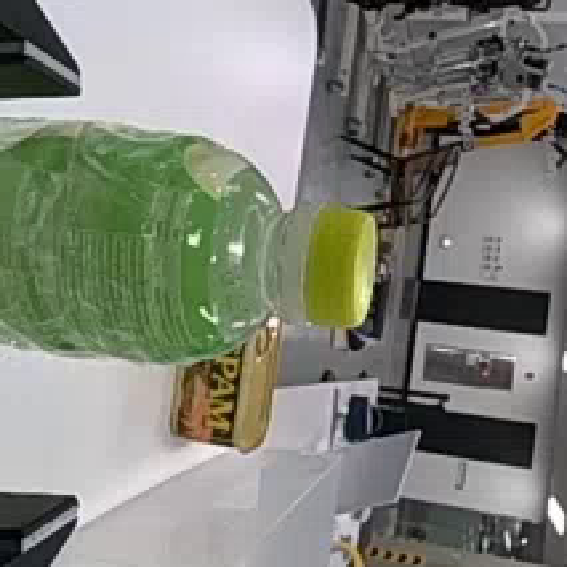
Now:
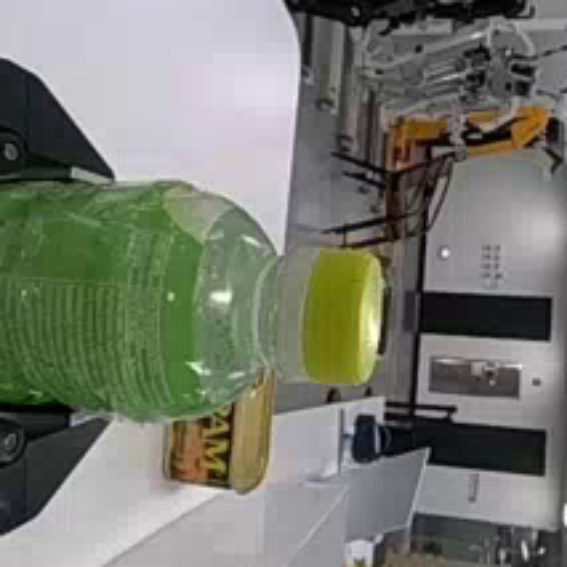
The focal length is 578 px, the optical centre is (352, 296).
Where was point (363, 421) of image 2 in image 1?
[356, 402]
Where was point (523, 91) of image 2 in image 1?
[534, 84]
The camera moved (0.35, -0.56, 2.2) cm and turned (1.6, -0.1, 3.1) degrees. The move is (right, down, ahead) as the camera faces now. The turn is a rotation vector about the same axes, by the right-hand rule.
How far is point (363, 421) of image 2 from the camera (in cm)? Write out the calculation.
Same point in image 1: (356, 402)
Lens distortion: small
With the camera's turn undone = (356, 402) rotated by (-1.6, 0.1, -3.1) degrees = (363, 418)
Shift in y = 418 - 421 = -3 px, too small to triangulate
Estimated depth ~ 154.9 cm
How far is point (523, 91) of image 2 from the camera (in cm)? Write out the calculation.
Same point in image 1: (534, 84)
Lens distortion: small
With the camera's turn undone = (534, 84) rotated by (-1.6, 0.1, -3.1) degrees = (522, 93)
Shift in y = 93 - 91 = 2 px, too small to triangulate
Estimated depth ~ 375.7 cm
